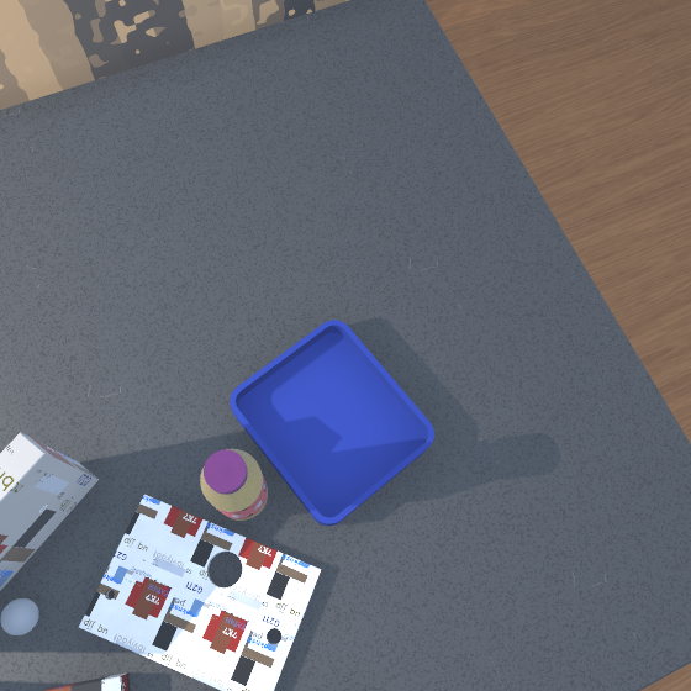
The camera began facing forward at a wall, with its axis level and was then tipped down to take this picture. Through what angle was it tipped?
71°.
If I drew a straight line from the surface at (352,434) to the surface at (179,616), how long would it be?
8.3 in.
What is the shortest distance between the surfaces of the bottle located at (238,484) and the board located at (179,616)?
0.4 in.
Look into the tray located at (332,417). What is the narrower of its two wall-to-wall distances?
4.8 in.
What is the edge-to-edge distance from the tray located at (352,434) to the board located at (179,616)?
1.4 in.
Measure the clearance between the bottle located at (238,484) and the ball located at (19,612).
6.4 in.
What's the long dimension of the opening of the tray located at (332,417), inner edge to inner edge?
5.5 in.
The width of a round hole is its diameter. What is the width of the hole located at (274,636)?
0.5 in.
